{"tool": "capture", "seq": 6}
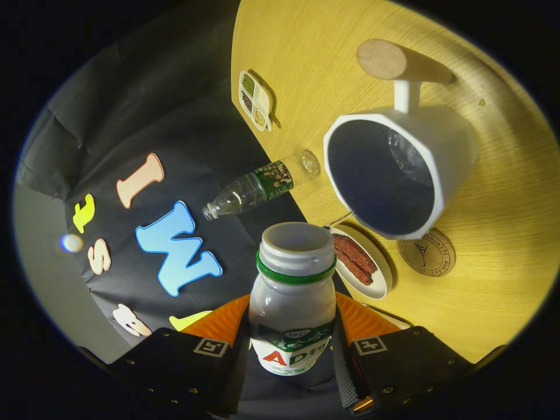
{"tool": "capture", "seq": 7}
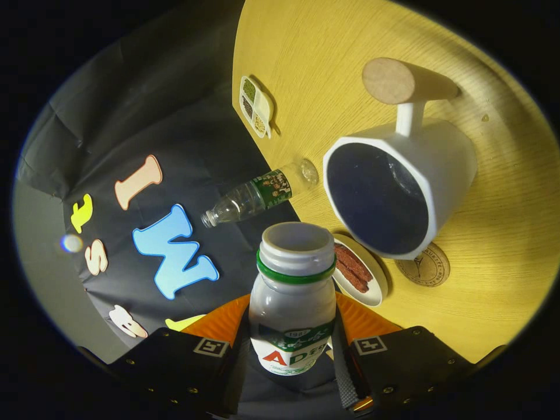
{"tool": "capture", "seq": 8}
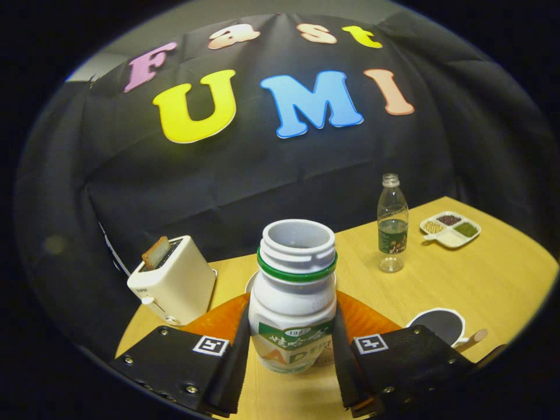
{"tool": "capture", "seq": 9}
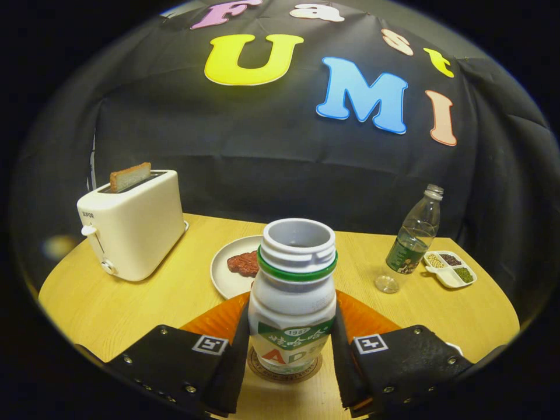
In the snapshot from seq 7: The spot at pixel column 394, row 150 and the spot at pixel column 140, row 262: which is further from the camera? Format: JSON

{"answer": "spot at pixel column 140, row 262"}

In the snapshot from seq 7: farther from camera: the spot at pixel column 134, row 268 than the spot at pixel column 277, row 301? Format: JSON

{"answer": true}

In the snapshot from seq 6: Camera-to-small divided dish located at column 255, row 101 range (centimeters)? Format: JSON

{"answer_cm": 42.3}

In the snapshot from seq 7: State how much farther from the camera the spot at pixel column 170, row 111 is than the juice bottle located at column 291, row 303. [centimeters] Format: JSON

{"answer_cm": 60.6}

